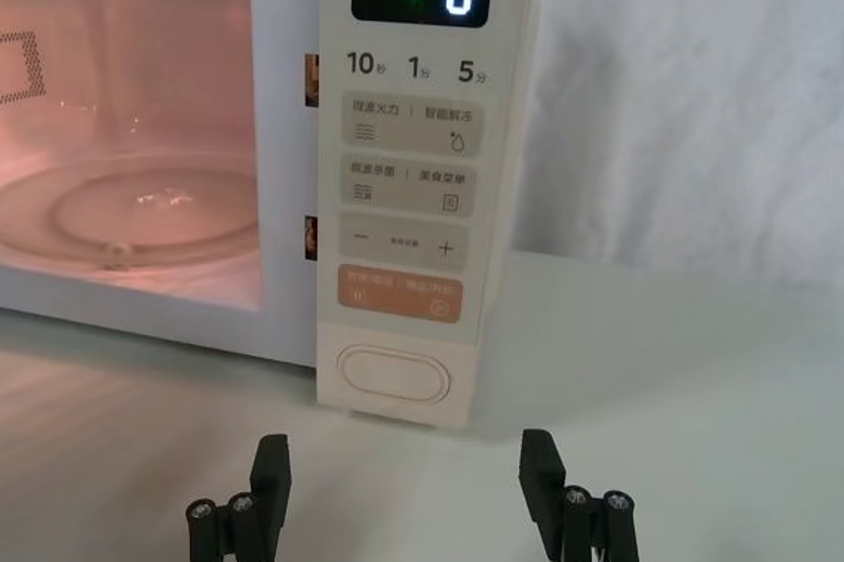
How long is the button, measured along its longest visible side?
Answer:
Tip to tip, the button measures about 5.7 cm.
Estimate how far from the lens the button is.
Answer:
The depth of the button is 29.2 cm.
